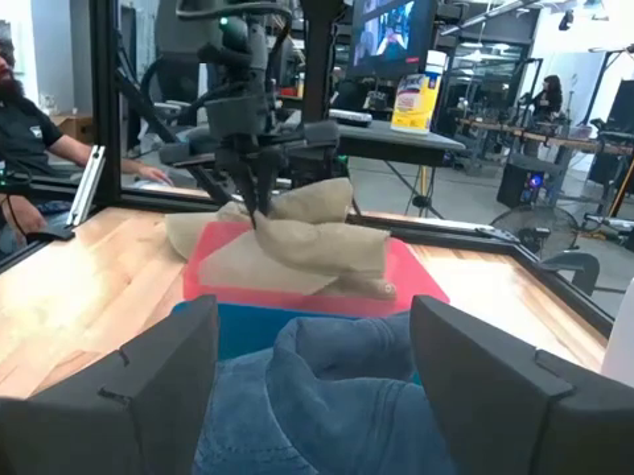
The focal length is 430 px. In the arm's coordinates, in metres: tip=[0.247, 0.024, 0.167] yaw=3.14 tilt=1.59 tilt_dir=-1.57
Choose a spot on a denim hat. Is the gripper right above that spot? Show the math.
Denim hat: pixel (317, 409)
Spot straight below the gripper: below the image
Error right in the image ≈ 0.024 m
Error up in the image ≈ 0.093 m
Image right, in the arm's axes = (cos(yaw), sin(yaw)) = (cos(3.14), sin(3.14)) = (-1.000, 0.002)
Image up, in the arm's axes = (-sin(yaw), cos(yaw)) = (-0.002, -1.000)
Move = error right * image right + error up * image up = 0.024 * (-1.000, 0.002) + 0.093 * (-0.002, -1.000) = (-0.024, -0.093) m
Goal = tip + move = (0.247, 0.024) + (-0.024, -0.093) = (0.223, -0.069) m
Distance to move = sqrt((-0.024)^2 + (-0.093)^2) = 0.096 m
Lined up (within 0.02 m)? 0.096 >= 0.02, so no
